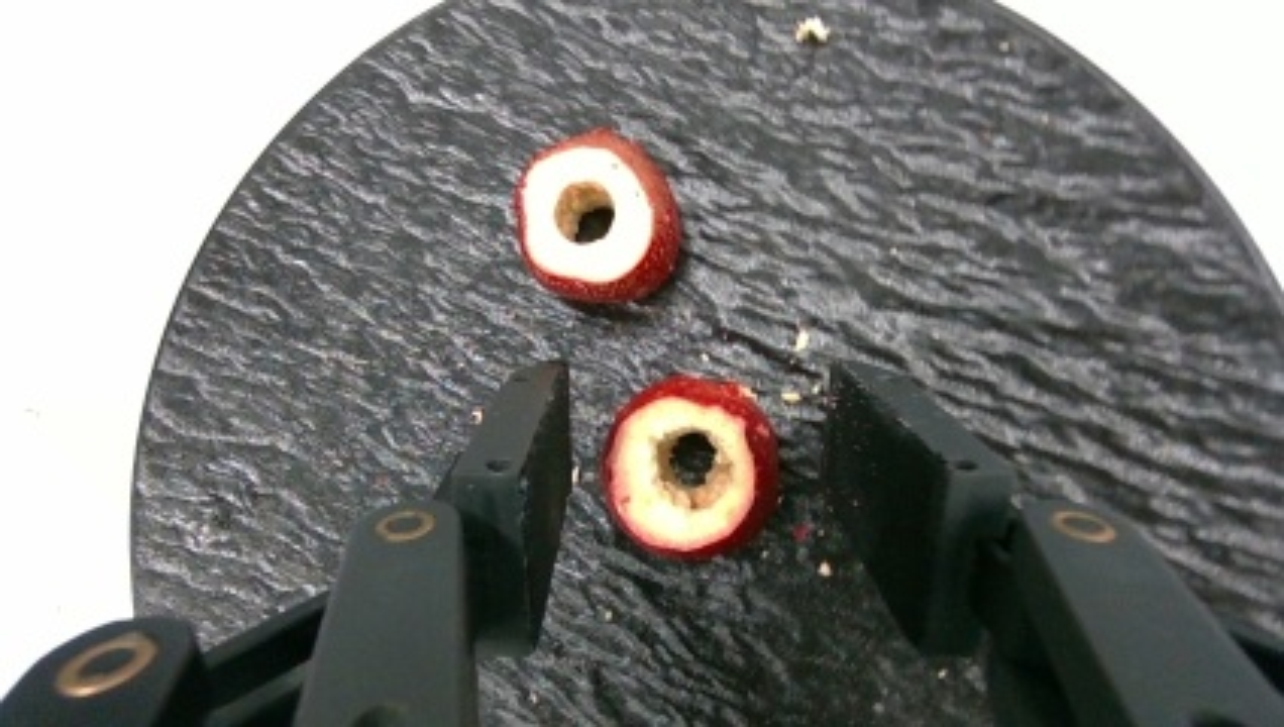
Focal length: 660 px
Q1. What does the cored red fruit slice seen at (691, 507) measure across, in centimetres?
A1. 2.8cm

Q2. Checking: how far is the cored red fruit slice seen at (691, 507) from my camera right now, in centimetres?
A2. 10.7cm

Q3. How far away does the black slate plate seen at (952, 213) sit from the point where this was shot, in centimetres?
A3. 11.4cm

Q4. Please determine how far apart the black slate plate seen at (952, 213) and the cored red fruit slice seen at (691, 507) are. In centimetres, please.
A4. 6.8cm

